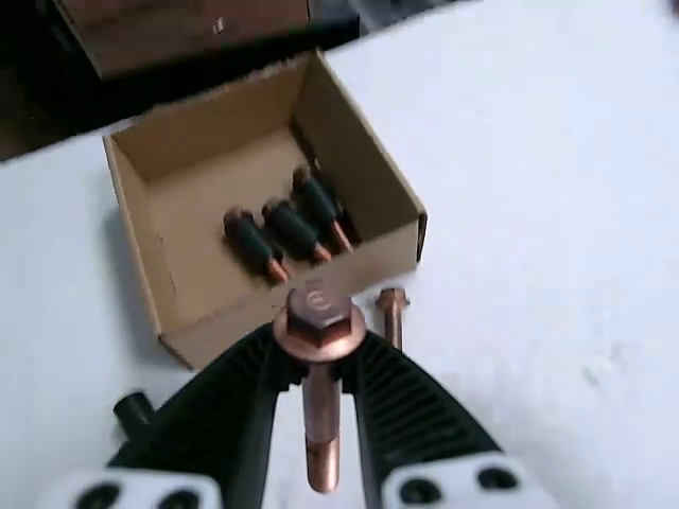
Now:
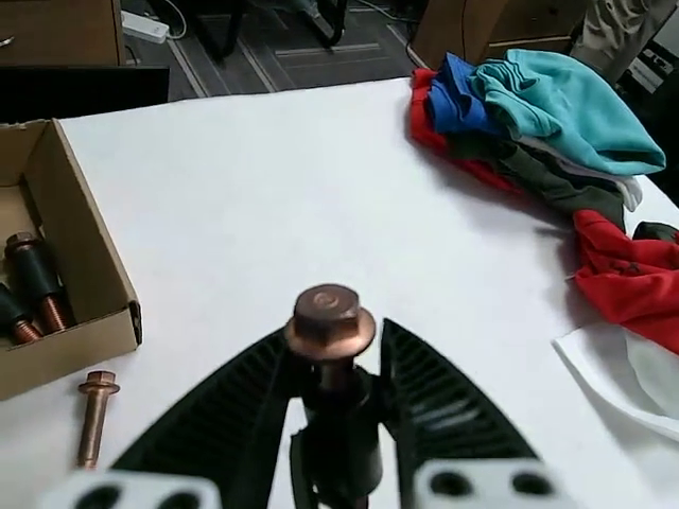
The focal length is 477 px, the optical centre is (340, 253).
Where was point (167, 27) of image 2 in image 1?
out of view
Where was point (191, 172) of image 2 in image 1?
[438, 95]
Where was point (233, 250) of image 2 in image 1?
[495, 168]
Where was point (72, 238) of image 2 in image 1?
[350, 164]
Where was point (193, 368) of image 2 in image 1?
[474, 286]
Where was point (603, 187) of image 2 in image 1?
out of view
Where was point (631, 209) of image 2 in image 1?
out of view
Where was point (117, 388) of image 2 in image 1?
[407, 303]
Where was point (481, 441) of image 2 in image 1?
on the gripper
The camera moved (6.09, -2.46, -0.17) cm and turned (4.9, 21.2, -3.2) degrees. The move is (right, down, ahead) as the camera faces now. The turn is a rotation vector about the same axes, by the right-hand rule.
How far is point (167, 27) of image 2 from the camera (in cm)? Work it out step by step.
Same point in image 1: out of view, so can't triangulate
Estimated depth ≈ 176.8 cm
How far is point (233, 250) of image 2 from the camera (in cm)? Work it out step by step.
Same point in image 1: (495, 168)
Lens distortion: small
Without the rotation = (495, 168) rotated by (-4.9, -21.2, 3.2) degrees = (316, 216)
Shift in x = 316 − 233 = 83 px
Pixels from centre = 316 − 340 = -24 px
Depth = (focal length × move right − pixels from centre × move ahead) / shift = (477 × 6.09 − (-24) × (-0.17)) / 83 = (2904.93 − 4.08) / 83 = 2900.85 / 83 = 34.9 cm
